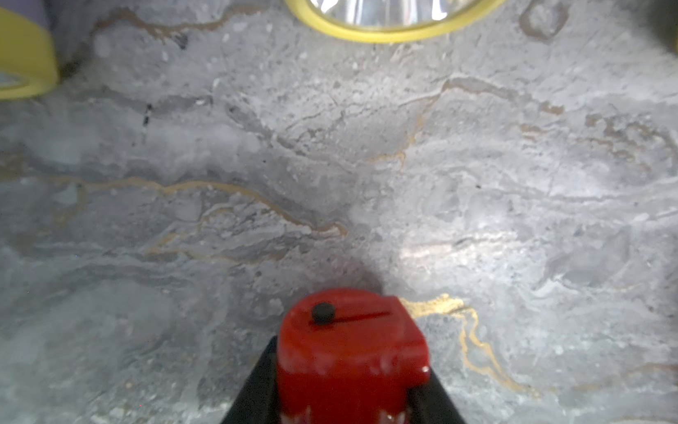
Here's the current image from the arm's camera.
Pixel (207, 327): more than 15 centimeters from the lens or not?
no
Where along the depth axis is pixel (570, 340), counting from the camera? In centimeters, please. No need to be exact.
roughly 10 centimeters
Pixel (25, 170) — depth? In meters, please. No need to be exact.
roughly 0.08 meters
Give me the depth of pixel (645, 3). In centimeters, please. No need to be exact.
roughly 8 centimeters
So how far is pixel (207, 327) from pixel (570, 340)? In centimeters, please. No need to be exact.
roughly 13 centimeters
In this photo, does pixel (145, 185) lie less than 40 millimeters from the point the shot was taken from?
no
